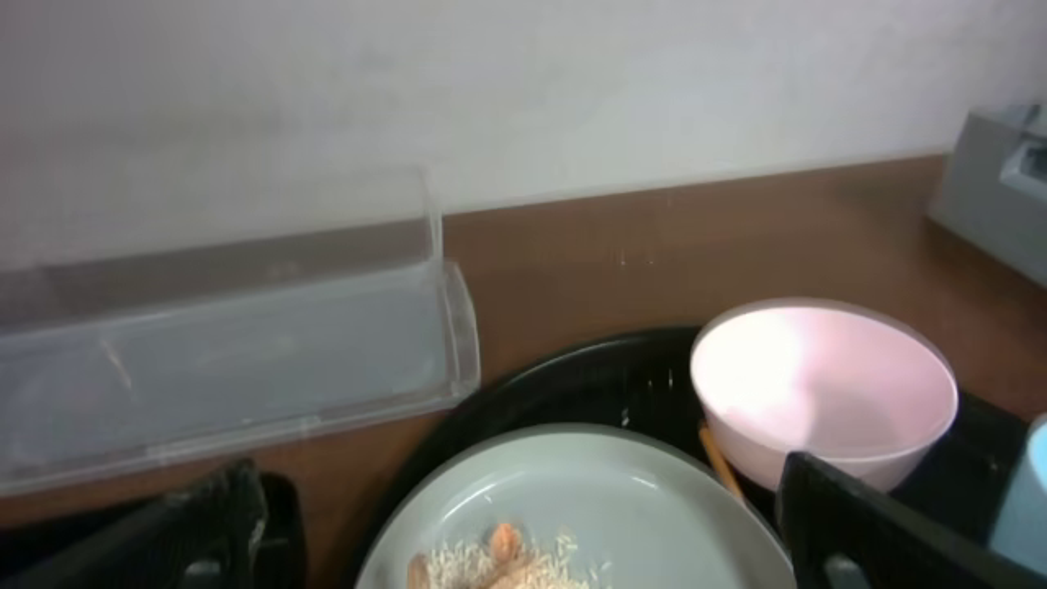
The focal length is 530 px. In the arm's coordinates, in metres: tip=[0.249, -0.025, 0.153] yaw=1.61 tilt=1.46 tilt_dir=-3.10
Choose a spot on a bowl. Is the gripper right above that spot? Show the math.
Bowl: at (825, 393)
Where the gripper would land: below the image
Error right in the image ≈ 0.171 m
Error up in the image ≈ 0.174 m
Image right, in the arm's axes = (cos(yaw), sin(yaw)) = (cos(1.61), sin(1.61)) = (-0.039, 0.999)
Image up, in the arm's axes = (-sin(yaw), cos(yaw)) = (-0.999, -0.039)
Move = error right * image right + error up * image up = 0.171 * (-0.039, 0.999) + 0.174 * (-0.999, -0.039) = (-0.180, 0.164) m
Target = tip + move = (0.249, -0.025) + (-0.180, 0.164) = (0.069, 0.139) m
Distance to move = sqrt((-0.180)^2 + 0.164^2) = 0.244 m
Lined up (within 0.02 m)? 0.244 >= 0.02, so no
